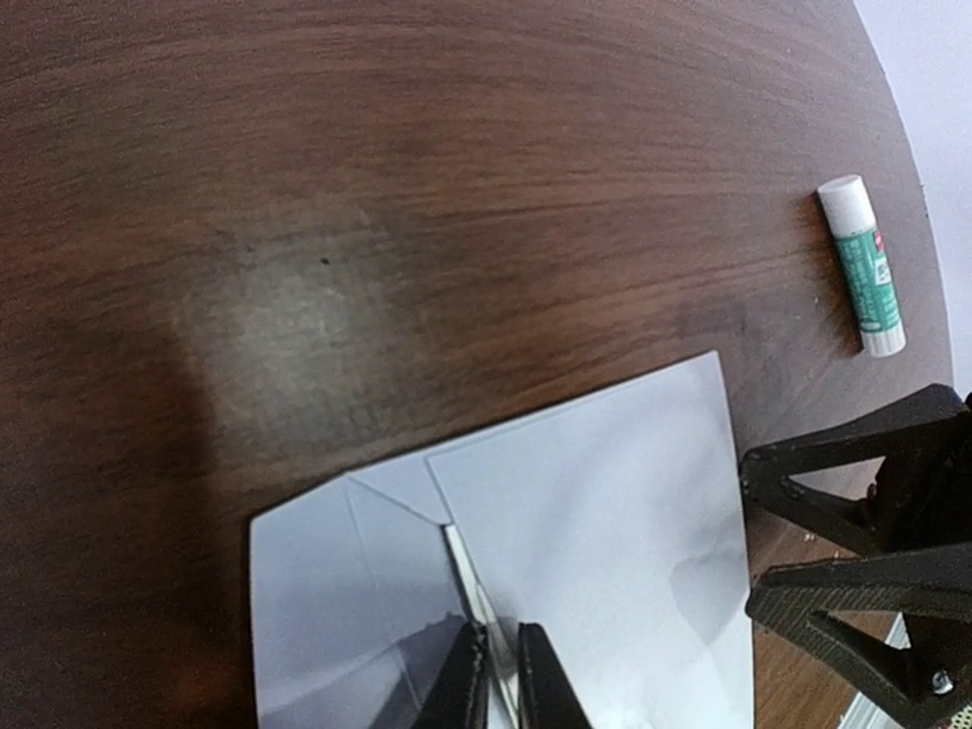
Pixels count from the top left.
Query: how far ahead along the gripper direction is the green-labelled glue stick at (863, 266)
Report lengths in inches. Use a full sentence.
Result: To be level with the green-labelled glue stick at (863, 266), the gripper must still advance 5.4 in.
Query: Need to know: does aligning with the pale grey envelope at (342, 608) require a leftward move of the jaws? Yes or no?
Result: yes
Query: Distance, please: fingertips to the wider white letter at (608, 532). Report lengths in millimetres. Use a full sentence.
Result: The wider white letter at (608, 532) sits 36 mm from the gripper's fingertips.
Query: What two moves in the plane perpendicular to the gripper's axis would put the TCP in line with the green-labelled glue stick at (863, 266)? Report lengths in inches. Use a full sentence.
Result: The alignment correction needed for the green-labelled glue stick at (863, 266) in the tool frame is 6.6 in to the right and 2.2 in up.
